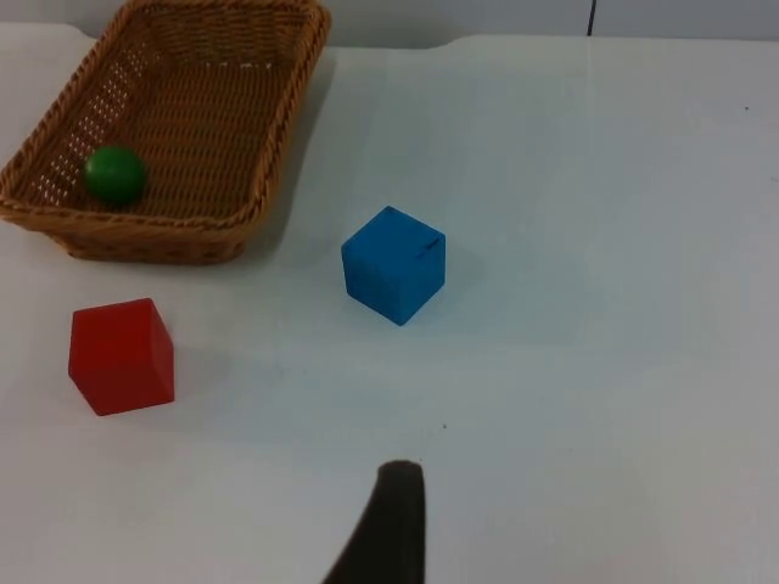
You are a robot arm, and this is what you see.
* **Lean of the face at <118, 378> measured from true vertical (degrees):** 5 degrees
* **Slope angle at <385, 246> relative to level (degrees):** 1 degree
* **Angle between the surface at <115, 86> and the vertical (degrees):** 13 degrees
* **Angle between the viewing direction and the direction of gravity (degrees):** 42 degrees
